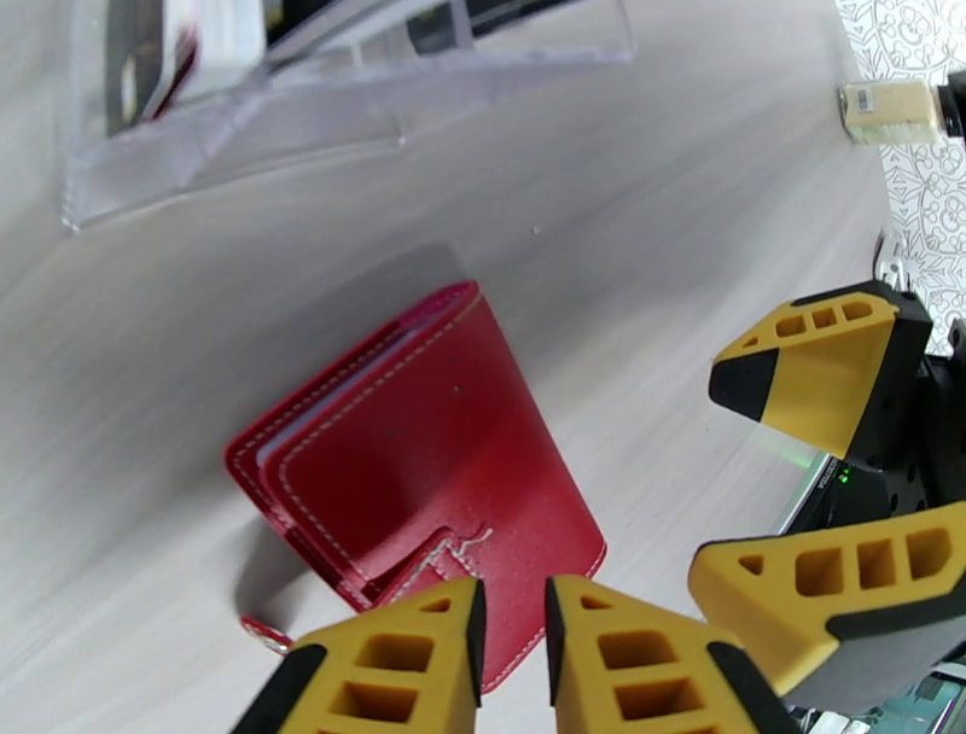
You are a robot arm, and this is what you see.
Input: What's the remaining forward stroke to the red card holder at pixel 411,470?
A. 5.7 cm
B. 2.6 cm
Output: B
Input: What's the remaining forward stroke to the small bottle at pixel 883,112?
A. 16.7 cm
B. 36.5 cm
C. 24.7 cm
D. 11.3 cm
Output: C
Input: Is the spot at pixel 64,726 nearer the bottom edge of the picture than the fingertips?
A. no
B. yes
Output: B
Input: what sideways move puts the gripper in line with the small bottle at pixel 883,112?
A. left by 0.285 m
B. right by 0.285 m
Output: B
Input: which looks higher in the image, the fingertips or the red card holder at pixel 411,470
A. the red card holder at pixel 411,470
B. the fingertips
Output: A
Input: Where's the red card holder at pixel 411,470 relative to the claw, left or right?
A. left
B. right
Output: A
